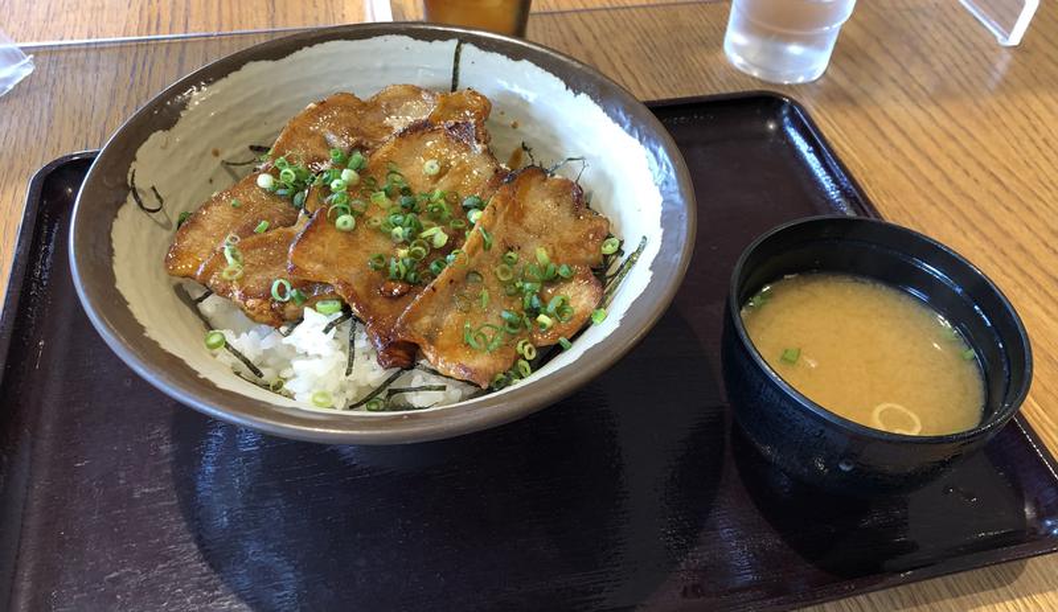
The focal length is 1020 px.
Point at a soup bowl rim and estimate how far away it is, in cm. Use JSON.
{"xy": [849, 423], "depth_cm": 32.2}
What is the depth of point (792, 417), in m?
0.334
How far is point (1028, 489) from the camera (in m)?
0.373
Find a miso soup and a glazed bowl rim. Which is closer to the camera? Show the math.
Miso soup: pixel (866, 353), depth ≈ 37.3 cm
Glazed bowl rim: pixel (429, 419), depth ≈ 30.3 cm
Depths: 30.3 < 37.3
Closer to the camera: glazed bowl rim
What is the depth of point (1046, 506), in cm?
36.9
